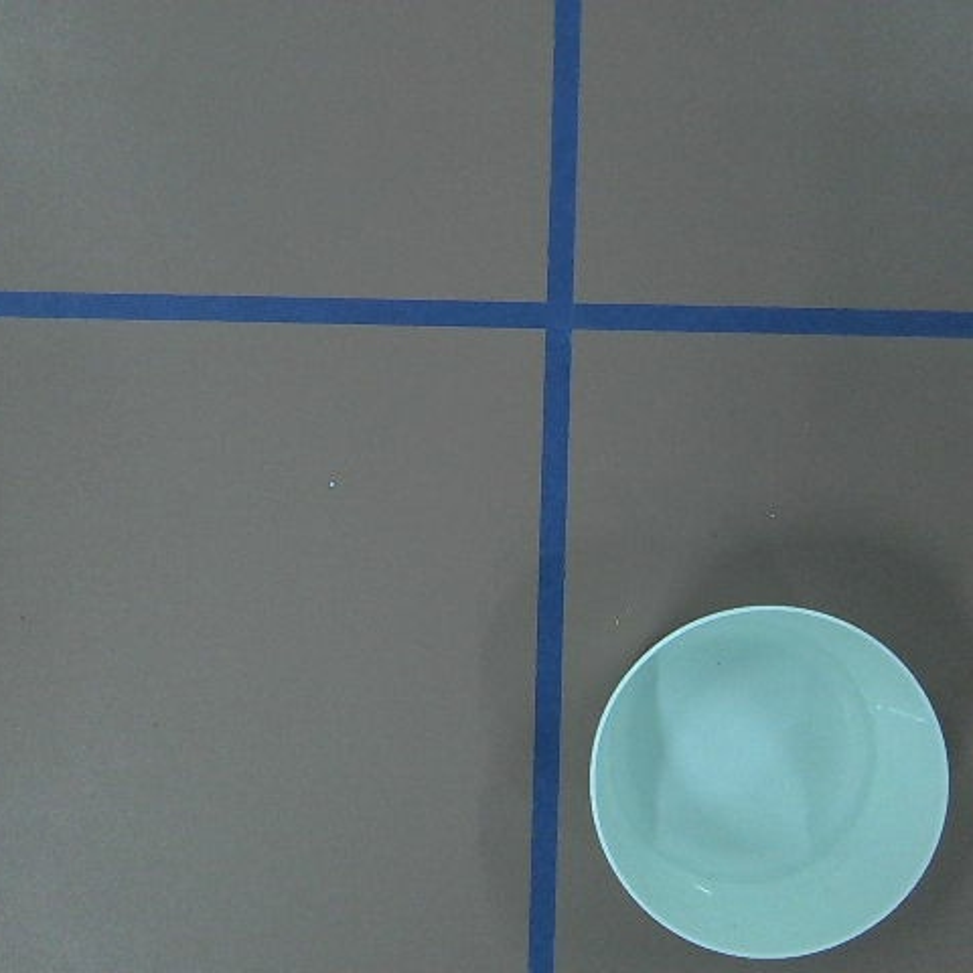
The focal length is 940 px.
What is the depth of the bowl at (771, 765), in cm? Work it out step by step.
Real span ≈ 12.3 cm
Edge pixels: (590, 782), (947, 782)
Span in pixels = 947 - 590 = 357 px
Distance from the camera = focal length * real span / span in pixels = 940 * 12.3 / 357 = 32.4 cm
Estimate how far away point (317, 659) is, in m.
0.362
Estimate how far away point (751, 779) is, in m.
0.350
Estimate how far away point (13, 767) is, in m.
0.367
